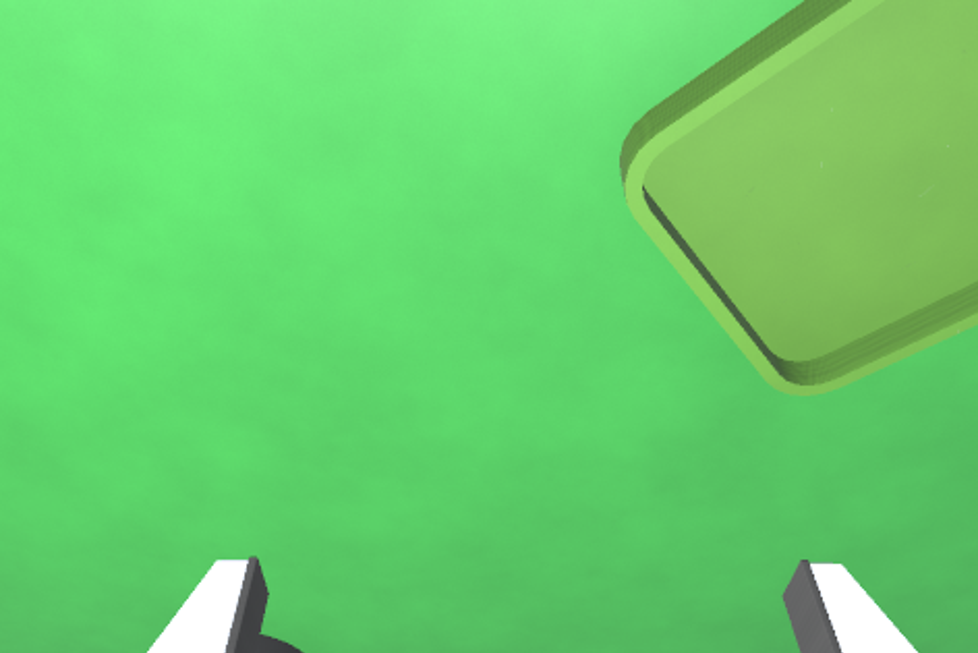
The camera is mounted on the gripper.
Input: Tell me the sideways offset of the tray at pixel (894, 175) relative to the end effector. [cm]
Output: right 12.7 centimeters
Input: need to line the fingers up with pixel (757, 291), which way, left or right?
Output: right
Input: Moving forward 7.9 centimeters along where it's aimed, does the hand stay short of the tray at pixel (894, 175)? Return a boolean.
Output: true
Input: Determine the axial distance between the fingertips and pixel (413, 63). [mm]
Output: around 164 millimeters
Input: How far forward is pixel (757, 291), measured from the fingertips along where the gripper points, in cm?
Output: around 15.8 centimeters
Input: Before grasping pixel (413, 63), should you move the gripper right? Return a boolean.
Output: false
